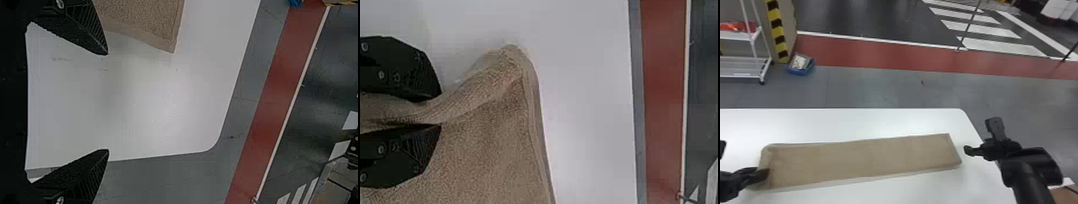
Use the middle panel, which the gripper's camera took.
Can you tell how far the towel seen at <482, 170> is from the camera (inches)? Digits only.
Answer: 9.3
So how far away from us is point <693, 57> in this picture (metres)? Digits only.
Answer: 2.803
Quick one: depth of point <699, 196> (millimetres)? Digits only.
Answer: 3898
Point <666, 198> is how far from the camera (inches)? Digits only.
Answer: 115.3
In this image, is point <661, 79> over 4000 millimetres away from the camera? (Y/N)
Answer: N.
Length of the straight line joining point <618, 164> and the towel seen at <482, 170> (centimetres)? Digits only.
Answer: 25.5
